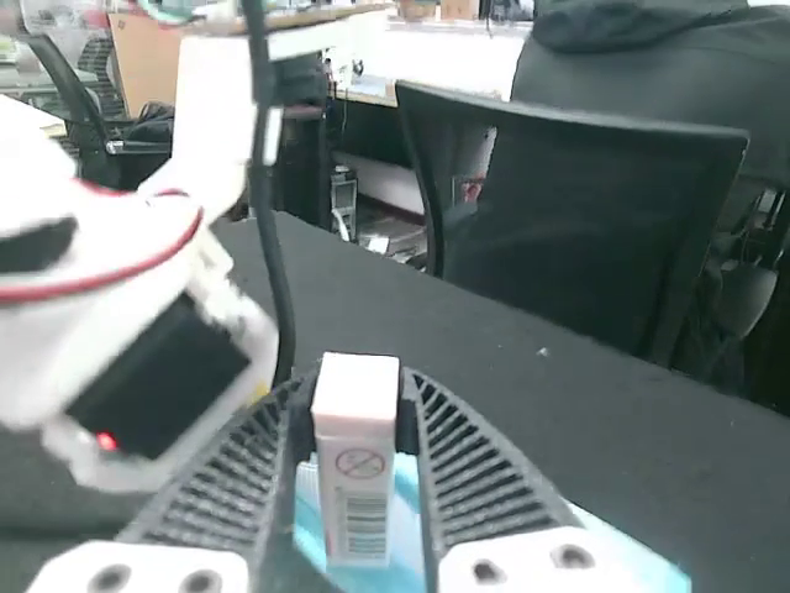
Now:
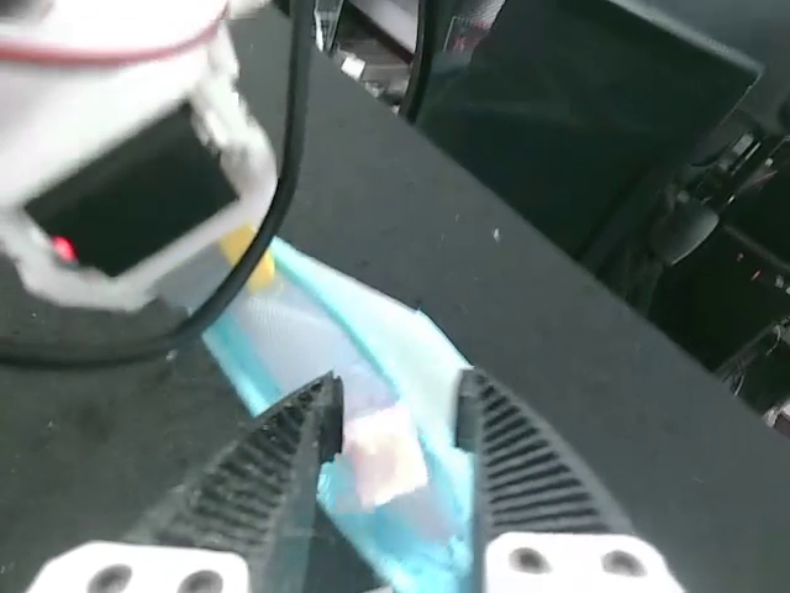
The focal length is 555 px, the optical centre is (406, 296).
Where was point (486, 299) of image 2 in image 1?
[549, 417]
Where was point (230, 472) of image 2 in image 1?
on the gripper
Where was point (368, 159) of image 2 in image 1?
[401, 316]
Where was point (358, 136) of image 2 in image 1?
[388, 298]
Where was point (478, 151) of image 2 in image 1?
[509, 281]
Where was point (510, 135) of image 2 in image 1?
[534, 258]
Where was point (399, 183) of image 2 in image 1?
[435, 329]
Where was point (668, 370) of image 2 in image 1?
[770, 444]
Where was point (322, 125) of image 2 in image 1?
[354, 297]
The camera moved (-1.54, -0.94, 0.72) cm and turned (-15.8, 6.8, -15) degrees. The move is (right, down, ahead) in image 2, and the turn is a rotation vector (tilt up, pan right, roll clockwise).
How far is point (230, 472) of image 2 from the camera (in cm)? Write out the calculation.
In image 1: it moves with the camera, so can't triangulate
Depth ≈ 8.9 cm
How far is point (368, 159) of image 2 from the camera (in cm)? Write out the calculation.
In image 1: (401, 316)
Lens distortion: small
Without the rotation = (401, 316) rotated by (15.8, -6.8, 15) degrees = (349, 150)
Shift in x = 349 - 368 = -19 px
Pixels from centre = 349 - 406 = -57 px
Depth = (focal length * move right - pixels from centre * move ahead) / shift = (555 * (-1.54) - (-57) * 0.72) / (-19) = (-854.7 - (-41.04)) / (-19) = -813.66 / (-19) = 42.8 cm
